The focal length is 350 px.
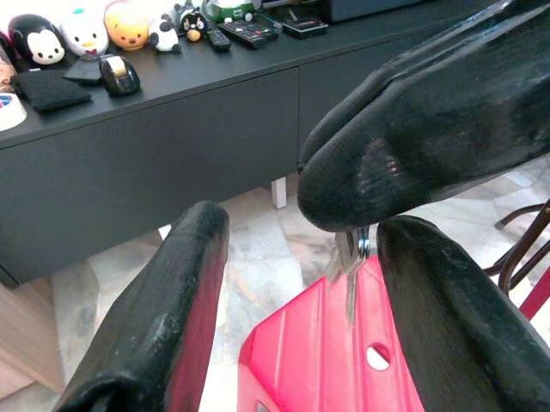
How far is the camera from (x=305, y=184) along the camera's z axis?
0.077m

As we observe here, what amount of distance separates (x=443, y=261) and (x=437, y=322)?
0.012 meters

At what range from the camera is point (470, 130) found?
6.2 centimetres

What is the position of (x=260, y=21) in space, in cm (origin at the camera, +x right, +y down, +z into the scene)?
(-5.0, -52.5, 100.2)

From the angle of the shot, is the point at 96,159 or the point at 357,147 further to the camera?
the point at 96,159

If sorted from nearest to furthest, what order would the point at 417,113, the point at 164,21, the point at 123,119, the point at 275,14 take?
the point at 417,113, the point at 123,119, the point at 164,21, the point at 275,14

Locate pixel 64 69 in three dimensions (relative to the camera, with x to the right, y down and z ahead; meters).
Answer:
(-0.498, -0.314, 0.811)

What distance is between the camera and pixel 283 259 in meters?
1.073

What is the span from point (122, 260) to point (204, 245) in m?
1.132

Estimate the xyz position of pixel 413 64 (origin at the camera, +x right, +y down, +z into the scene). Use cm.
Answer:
(2.7, -2.8, 6.9)

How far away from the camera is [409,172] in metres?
0.069

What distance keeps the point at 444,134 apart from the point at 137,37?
3.257ft

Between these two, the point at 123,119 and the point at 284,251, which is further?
the point at 284,251

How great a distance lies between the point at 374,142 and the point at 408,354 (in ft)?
0.166

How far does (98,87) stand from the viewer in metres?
0.742

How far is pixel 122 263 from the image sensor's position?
1080 mm

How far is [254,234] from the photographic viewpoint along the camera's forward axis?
115.0 cm

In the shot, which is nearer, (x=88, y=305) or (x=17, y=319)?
(x=17, y=319)

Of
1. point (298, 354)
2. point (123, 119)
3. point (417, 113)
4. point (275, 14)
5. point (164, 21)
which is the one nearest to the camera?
point (417, 113)

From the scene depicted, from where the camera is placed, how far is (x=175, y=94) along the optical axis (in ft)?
2.376

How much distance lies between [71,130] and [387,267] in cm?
72.0

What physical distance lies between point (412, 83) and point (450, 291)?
0.039 meters

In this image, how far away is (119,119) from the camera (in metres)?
0.692
